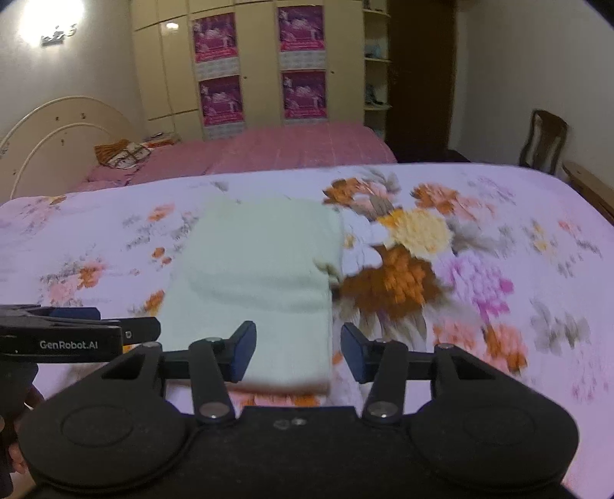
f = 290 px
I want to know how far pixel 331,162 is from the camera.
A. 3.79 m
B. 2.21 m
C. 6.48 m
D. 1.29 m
D.
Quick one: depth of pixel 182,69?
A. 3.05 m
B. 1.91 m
B.
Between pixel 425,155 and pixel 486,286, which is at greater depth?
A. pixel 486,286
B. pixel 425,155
B.
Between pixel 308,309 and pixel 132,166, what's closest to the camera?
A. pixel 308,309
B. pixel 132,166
A.
